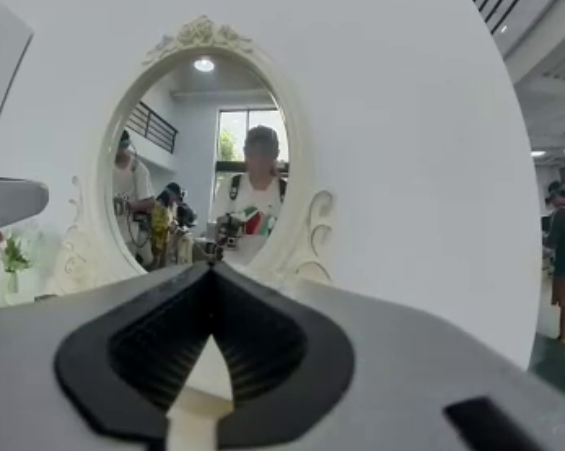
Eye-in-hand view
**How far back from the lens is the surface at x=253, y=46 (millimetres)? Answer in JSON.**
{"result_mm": 470}

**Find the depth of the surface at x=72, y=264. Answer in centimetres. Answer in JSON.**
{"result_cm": 47.3}

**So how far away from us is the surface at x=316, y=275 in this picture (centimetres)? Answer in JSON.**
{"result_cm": 48.5}

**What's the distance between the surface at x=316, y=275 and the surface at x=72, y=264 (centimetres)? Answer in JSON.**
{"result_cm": 55.2}

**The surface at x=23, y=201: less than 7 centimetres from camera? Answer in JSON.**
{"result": false}

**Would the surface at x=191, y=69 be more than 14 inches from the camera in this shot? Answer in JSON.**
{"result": true}

